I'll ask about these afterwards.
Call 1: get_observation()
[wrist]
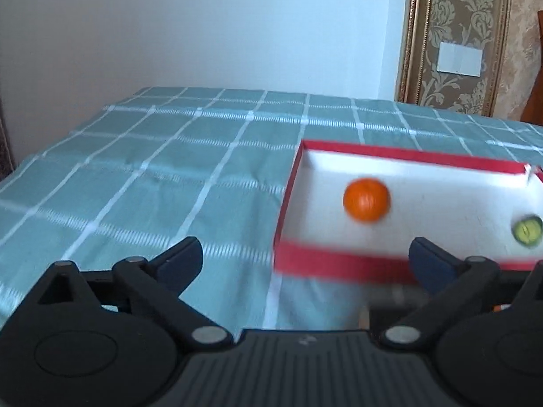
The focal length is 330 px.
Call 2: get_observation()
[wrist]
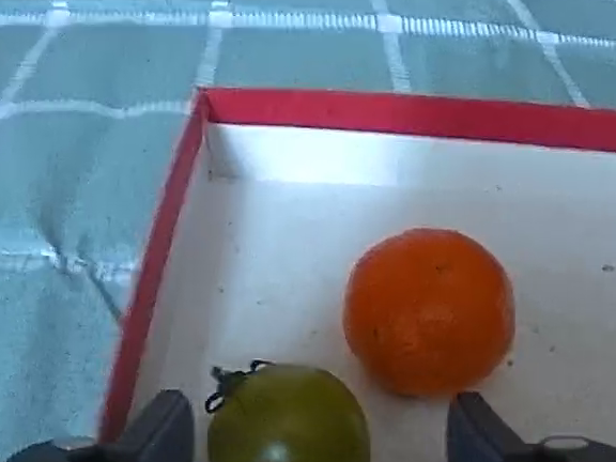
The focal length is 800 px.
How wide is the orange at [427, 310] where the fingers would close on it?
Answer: 0.044 metres
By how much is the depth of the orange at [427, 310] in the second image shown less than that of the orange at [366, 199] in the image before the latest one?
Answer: 0.095 metres
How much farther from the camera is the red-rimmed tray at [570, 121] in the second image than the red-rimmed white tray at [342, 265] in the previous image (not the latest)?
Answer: 0.061 metres
